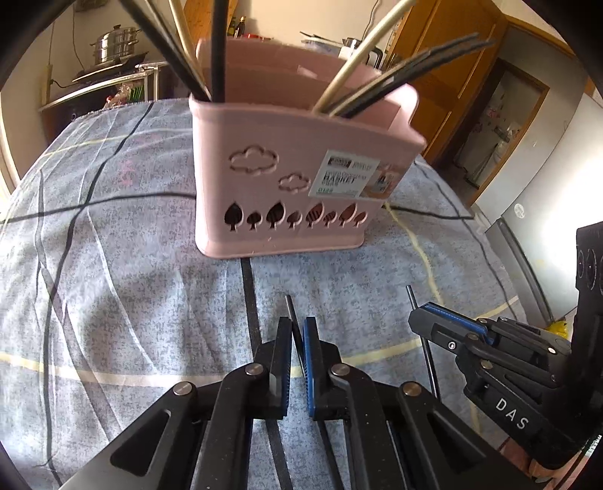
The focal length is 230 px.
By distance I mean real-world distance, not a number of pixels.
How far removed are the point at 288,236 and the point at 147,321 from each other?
0.378 ft

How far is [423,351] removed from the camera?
0.514 feet

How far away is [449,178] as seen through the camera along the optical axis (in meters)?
2.488

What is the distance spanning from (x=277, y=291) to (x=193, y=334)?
0.206 ft

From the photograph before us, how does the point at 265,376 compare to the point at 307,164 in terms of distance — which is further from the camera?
the point at 307,164

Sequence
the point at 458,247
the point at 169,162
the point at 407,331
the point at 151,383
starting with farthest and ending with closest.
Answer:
the point at 458,247, the point at 169,162, the point at 407,331, the point at 151,383

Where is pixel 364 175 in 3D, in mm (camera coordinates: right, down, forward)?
(42, -57, 136)

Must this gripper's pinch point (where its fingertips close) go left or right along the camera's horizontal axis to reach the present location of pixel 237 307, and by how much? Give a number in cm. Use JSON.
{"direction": "left", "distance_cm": 3.9}

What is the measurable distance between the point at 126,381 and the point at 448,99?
6.110 feet

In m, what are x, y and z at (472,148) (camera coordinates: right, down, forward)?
(2.525, -1.682, 2.351)

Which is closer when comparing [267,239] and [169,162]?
[267,239]

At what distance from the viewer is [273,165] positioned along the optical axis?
115mm

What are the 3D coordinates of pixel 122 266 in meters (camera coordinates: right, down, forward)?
(-0.125, 0.002, 0.130)

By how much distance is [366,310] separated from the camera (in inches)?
6.55

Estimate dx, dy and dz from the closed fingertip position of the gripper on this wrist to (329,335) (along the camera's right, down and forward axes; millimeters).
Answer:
(21, 12, 17)

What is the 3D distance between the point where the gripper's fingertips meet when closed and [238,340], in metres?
0.038

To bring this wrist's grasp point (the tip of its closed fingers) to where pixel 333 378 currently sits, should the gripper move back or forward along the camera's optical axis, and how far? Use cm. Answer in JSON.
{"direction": "back", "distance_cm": 5.6}

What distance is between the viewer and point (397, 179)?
5.77 inches

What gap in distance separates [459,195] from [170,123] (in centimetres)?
304.0

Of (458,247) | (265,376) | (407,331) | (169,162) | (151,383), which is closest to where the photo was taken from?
(265,376)

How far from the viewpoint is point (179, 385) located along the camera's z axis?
0.065 m

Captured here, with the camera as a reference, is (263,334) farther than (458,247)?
No

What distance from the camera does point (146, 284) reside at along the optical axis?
13.0cm

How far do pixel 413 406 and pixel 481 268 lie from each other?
284 millimetres

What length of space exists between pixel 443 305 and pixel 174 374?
22.5cm

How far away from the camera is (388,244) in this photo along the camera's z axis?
215mm

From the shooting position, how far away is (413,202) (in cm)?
27.7
